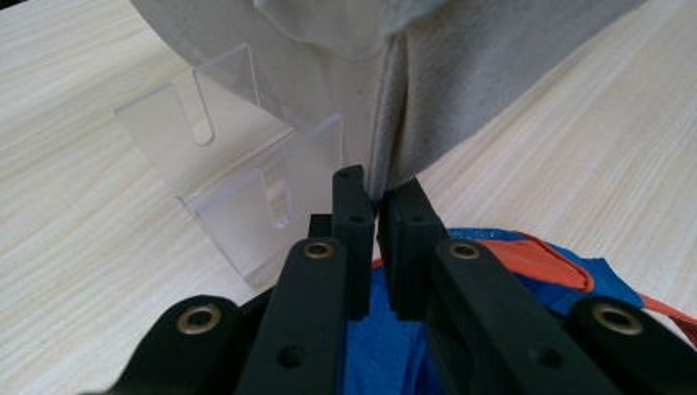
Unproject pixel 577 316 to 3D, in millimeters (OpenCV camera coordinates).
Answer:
(39, 20, 60)

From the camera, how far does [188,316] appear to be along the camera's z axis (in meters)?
0.060

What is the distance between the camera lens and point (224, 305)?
63 millimetres

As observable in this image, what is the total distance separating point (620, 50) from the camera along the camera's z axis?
0.886 feet

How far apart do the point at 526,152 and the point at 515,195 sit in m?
0.034

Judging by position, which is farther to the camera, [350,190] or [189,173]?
[189,173]

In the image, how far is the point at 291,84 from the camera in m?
0.172

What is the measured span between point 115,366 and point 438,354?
146 mm

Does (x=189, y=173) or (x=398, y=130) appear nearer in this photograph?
(x=398, y=130)

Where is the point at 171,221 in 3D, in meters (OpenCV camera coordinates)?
(-0.095, 0.013, 0.191)

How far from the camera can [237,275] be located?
0.174m

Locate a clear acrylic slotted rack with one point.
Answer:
[239, 176]

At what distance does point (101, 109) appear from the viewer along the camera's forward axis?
0.237 m

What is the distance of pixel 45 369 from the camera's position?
5.99 inches

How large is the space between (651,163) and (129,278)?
11.68 inches

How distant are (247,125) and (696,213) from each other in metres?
0.248

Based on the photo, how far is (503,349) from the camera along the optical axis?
0.164 ft

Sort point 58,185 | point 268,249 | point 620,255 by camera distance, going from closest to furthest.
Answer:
point 268,249, point 620,255, point 58,185
